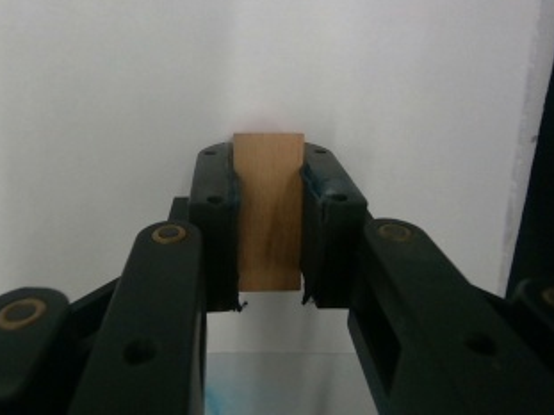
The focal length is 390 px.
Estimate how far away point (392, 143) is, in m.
0.104
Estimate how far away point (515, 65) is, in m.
0.101
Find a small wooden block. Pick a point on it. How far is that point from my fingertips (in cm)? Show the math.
Where the fingertips would meet: pixel (259, 184), depth ≈ 10.8 cm
Small wooden block: pixel (269, 209), depth ≈ 9.4 cm
Ahead = object depth - fingertip depth = 9.4 - 10.8 = -1.4 cm
Right of the fingertips ≈ 0.2 cm
Down from the fingertips ≈ 0.7 cm
Distance = √(ahead² + right² + down²) = √((-1.4)² + 0.2² + 0.7²) = 1.6 cm
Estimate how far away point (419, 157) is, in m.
0.105
